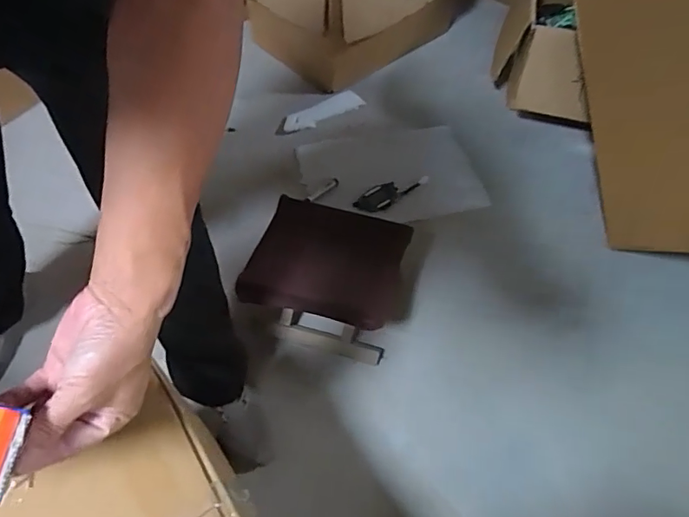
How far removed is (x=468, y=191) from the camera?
131.9 centimetres

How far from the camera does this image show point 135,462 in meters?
0.518

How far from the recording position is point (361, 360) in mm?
1002

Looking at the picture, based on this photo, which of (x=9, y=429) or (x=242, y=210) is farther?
(x=242, y=210)

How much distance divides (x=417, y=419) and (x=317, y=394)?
204 millimetres

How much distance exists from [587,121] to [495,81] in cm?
31.0

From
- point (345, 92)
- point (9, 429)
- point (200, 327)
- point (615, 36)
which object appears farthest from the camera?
point (345, 92)

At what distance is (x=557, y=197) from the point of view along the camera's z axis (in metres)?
1.361

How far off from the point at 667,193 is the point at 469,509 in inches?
43.75

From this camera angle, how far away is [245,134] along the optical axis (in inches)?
56.95

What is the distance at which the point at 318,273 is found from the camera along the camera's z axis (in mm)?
888

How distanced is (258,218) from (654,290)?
1.038m

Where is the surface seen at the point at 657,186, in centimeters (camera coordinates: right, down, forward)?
(91.9, -21.0, 142.0)

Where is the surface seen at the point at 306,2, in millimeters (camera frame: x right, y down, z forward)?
(-108, -733, 1382)

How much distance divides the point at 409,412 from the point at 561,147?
0.960m

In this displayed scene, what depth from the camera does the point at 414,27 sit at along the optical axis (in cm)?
151.3

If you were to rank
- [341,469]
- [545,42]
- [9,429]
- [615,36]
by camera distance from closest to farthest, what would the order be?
[9,429], [341,469], [615,36], [545,42]

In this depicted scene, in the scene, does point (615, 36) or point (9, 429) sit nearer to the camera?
point (9, 429)

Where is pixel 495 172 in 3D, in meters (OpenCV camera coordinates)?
(0.468, -0.269, 1.503)

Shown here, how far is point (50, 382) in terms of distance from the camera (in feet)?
1.209

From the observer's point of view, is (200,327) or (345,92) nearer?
(200,327)

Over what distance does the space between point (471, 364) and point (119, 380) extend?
810mm

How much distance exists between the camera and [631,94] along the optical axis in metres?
1.283
